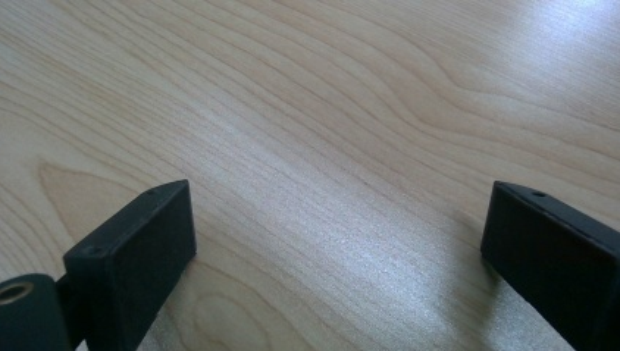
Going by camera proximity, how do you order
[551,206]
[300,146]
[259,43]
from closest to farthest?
[551,206] → [300,146] → [259,43]

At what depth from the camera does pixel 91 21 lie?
0.146 m

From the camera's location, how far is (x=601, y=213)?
103 mm

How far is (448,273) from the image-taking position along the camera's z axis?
0.311 ft

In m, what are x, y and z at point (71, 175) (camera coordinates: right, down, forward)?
(-0.083, 0.000, 0.110)

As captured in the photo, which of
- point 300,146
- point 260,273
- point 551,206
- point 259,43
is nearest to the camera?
point 551,206

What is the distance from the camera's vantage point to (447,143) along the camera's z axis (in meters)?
0.116

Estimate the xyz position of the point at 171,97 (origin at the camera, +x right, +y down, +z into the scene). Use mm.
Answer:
(-55, -31, 125)

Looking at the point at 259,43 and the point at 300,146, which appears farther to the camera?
the point at 259,43

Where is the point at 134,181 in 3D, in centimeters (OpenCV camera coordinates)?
(-6.0, 0.2, 10.9)

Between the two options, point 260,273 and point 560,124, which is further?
point 560,124

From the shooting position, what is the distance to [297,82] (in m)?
0.129

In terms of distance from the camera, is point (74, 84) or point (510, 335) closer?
point (510, 335)

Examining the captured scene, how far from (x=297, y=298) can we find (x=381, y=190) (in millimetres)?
44

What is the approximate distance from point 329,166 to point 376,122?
26 mm

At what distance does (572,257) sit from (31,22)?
0.215 meters

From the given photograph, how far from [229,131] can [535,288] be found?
101 mm

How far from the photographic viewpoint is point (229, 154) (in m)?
0.113

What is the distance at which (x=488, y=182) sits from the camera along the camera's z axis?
10.9 centimetres

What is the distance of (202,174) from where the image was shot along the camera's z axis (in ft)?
0.360

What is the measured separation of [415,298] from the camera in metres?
0.092

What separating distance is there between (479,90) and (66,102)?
6.44 inches

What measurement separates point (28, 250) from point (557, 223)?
14.2 centimetres
